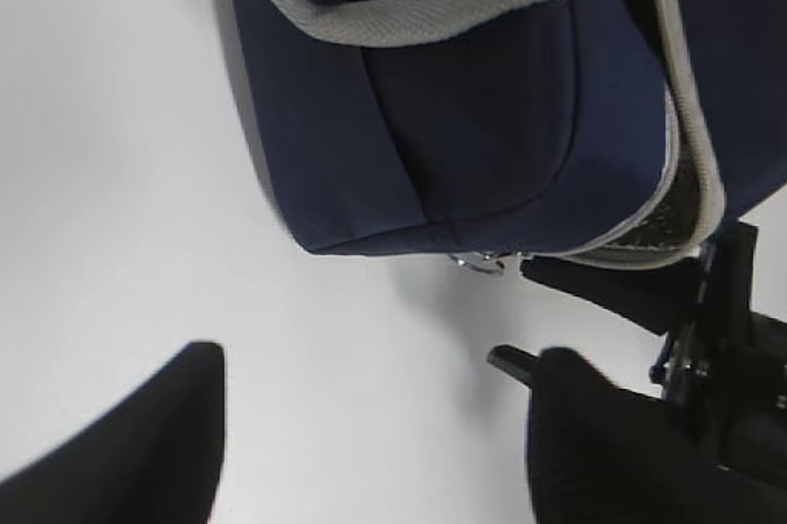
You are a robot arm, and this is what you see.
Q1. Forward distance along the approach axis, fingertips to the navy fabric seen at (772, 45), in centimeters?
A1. Estimated 13.1 centimeters.

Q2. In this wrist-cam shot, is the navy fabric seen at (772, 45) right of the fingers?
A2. yep

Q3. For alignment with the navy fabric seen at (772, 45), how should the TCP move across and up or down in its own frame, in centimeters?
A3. The gripper should go 11.7 centimeters to the right and 3.8 centimeters up.

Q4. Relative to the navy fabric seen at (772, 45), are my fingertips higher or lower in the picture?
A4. In the picture, the fingertips appear lower than the navy fabric seen at (772, 45).

